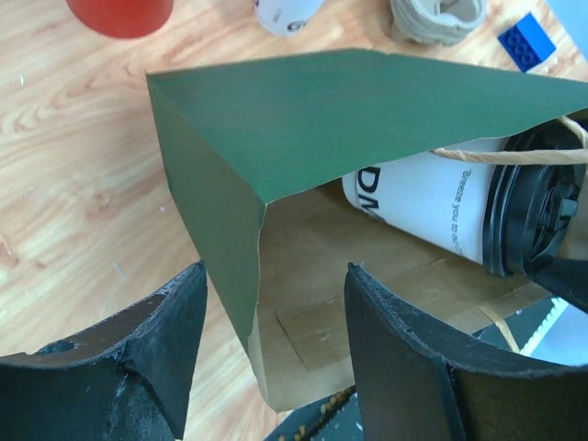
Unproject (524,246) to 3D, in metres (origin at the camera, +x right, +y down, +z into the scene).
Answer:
(0.113, 0.013, 0.198)

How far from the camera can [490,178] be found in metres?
0.20

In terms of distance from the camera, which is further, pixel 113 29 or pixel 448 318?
pixel 113 29

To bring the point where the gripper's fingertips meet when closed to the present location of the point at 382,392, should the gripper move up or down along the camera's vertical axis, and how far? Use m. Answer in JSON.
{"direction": "down", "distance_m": 0.023}

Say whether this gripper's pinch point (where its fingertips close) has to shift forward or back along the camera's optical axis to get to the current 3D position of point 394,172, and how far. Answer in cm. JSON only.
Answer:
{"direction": "forward", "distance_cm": 9.3}

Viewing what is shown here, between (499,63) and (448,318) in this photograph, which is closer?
(448,318)

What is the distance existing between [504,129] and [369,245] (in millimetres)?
143

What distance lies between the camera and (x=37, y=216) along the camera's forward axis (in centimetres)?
34.5

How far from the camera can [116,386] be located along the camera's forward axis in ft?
0.20

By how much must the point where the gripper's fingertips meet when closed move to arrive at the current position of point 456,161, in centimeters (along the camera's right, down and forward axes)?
(9.2, -5.0, 6.3)

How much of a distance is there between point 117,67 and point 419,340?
16.11 inches

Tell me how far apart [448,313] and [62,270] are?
0.32 meters

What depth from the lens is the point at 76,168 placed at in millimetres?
362

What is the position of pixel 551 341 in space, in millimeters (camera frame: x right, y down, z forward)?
(330, 155, 515)

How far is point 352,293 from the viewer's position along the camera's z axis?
133 millimetres

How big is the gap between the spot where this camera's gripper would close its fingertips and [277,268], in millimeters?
126

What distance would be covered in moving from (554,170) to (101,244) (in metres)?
0.35

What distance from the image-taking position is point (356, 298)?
0.415 ft

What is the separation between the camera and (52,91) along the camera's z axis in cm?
36.6

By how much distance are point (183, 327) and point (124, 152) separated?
0.32 m

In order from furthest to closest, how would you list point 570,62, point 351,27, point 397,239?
point 570,62, point 351,27, point 397,239

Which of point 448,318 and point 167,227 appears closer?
point 448,318

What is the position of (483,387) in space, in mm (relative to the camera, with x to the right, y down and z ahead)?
(24, 21, 51)

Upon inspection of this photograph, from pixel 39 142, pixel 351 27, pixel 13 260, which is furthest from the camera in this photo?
pixel 351 27

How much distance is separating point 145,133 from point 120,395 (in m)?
0.36

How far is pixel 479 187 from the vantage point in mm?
199

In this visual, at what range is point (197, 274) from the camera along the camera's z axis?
0.13m
